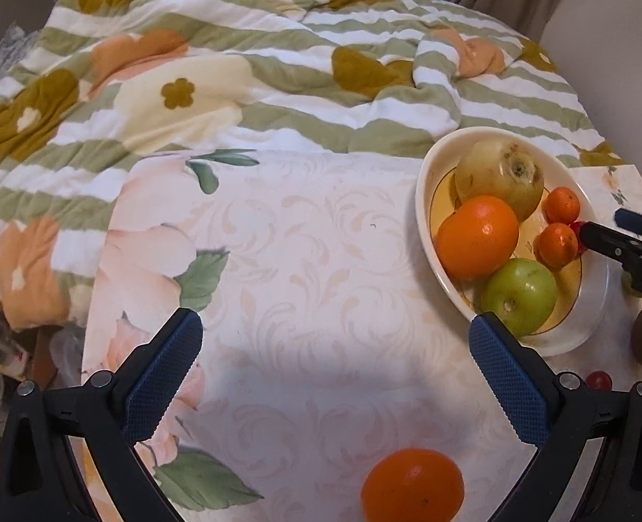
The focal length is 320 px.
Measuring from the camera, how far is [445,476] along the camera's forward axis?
13.2cm

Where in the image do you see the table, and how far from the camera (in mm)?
(329, 236), 226 mm

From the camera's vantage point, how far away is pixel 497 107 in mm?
590

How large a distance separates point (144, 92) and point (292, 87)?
0.288 meters

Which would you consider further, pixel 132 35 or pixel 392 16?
pixel 392 16

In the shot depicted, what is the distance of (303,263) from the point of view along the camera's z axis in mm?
217

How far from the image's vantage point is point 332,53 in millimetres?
521

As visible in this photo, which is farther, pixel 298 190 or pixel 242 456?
pixel 298 190

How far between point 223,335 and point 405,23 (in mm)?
867

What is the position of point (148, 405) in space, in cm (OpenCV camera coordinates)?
(-4.7, 4.1, 7.1)

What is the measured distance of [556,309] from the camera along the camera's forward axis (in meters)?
0.207

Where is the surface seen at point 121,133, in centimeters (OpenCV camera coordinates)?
(-37.1, -21.9, 46.2)

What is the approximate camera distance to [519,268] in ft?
0.556

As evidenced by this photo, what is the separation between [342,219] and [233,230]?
0.264ft

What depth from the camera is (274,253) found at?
219 mm

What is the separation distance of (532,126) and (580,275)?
526 millimetres

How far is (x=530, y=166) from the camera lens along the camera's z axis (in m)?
0.186

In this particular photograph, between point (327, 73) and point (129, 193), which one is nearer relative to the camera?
point (129, 193)

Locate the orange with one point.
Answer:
(412, 492)
